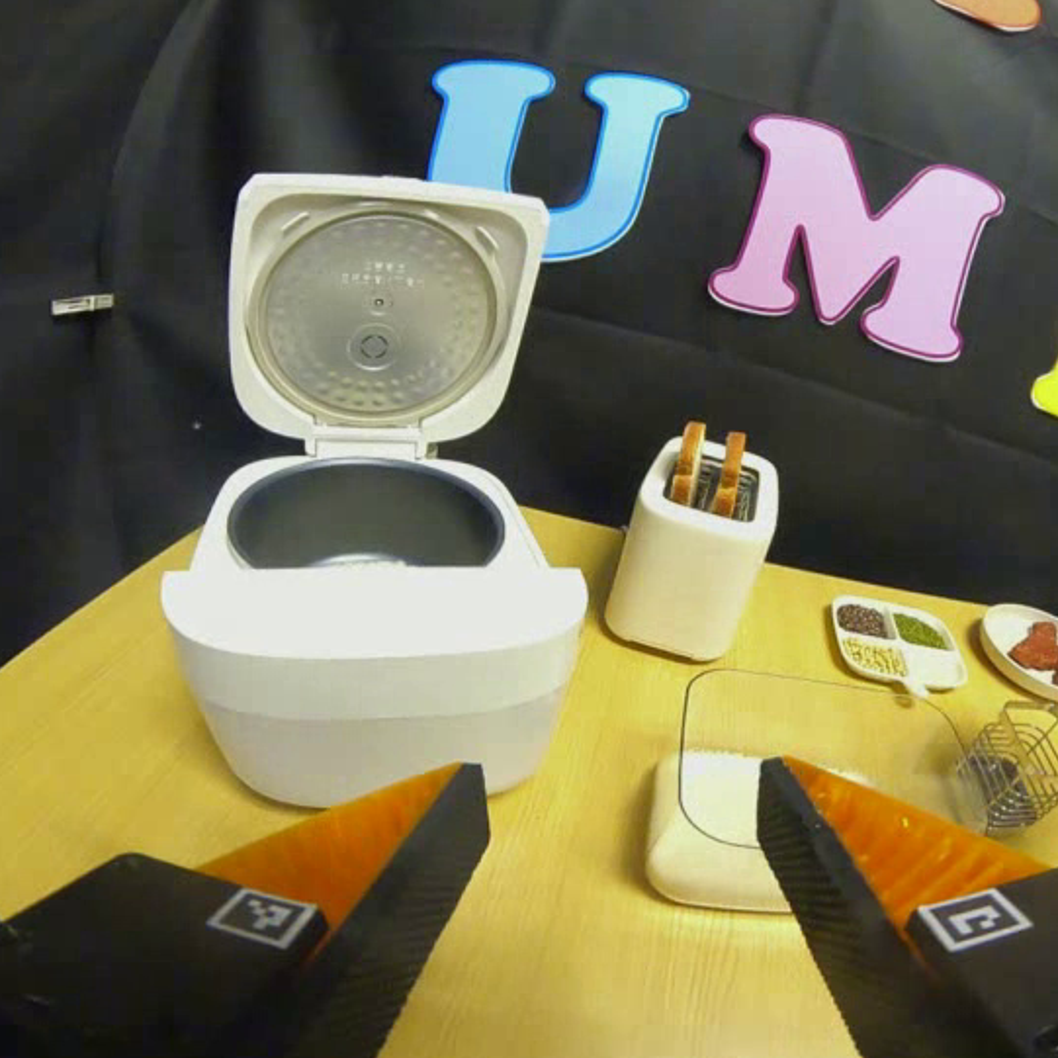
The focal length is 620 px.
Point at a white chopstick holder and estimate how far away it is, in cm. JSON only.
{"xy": [697, 570], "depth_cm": 51.6}
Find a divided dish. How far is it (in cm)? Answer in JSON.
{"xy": [896, 640], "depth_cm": 62.1}
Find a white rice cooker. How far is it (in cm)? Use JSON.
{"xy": [370, 652], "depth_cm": 24.8}
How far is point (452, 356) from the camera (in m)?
0.492
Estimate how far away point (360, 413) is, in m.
0.489
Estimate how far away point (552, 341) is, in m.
0.766
